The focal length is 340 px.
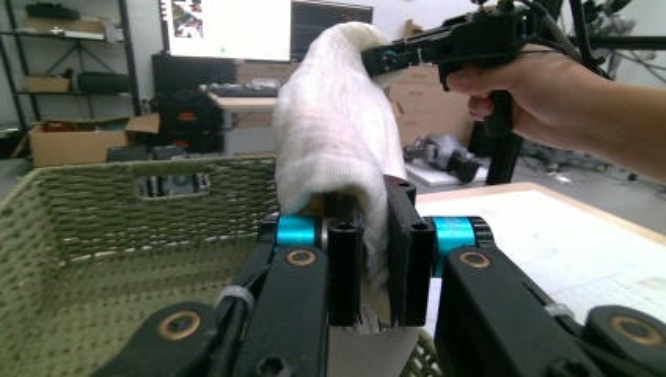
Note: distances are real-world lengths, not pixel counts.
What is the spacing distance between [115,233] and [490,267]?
1.458 ft

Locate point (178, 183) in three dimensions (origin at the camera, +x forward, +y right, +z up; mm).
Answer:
(1645, -744, 20)

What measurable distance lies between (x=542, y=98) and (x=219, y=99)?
1.445 m

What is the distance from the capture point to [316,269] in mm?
68

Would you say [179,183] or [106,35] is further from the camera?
[106,35]

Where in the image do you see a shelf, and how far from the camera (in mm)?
(71, 54), 2588 mm

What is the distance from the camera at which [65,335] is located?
11.83 inches

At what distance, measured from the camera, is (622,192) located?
264.2 centimetres

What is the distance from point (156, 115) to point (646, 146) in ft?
9.338

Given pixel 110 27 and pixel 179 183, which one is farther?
pixel 110 27

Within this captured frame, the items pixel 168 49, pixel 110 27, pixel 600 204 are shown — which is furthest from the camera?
pixel 110 27

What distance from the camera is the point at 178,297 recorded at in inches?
13.95

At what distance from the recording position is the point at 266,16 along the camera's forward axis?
162.2 centimetres

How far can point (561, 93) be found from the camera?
0.851 feet

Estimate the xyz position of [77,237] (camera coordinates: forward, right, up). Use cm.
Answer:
(38.5, -29.0, -5.8)

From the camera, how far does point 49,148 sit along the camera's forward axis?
2103 mm

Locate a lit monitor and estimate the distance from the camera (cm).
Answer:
(228, 27), 159.7 cm

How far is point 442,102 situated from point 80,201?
3155mm

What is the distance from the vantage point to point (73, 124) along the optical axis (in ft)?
7.767
